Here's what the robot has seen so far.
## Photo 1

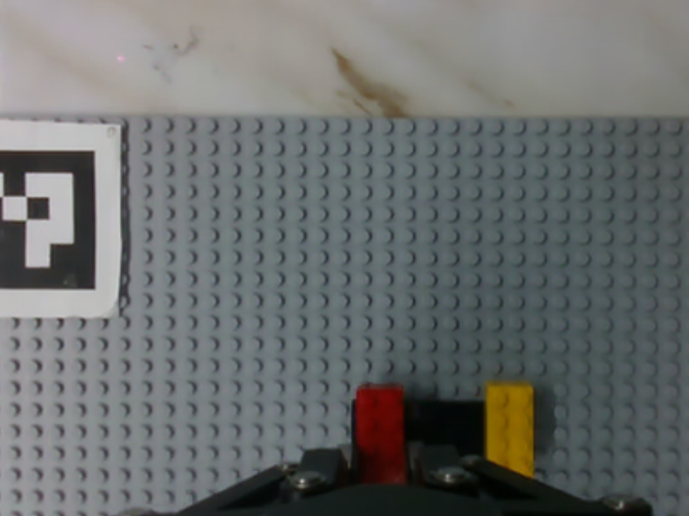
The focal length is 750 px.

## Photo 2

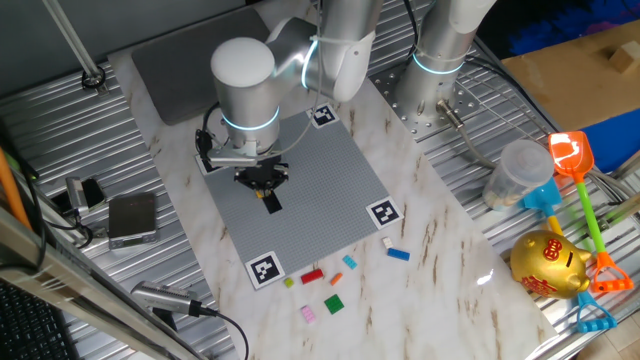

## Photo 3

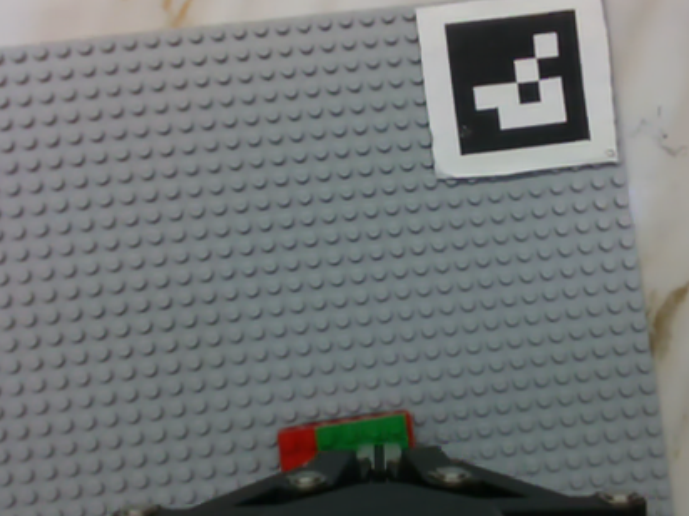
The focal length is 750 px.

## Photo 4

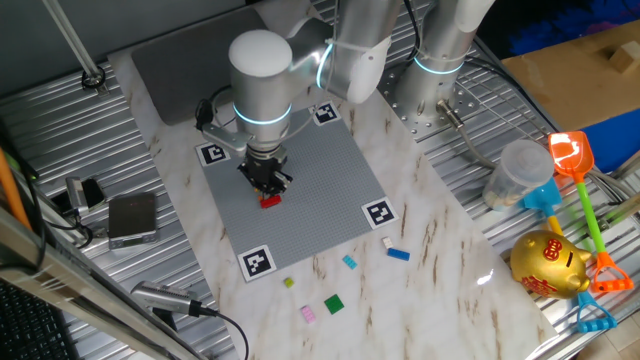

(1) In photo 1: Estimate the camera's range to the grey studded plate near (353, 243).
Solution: 0.276 meters
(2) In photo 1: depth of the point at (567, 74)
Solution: 0.270 meters
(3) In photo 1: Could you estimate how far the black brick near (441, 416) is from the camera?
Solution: 0.270 meters
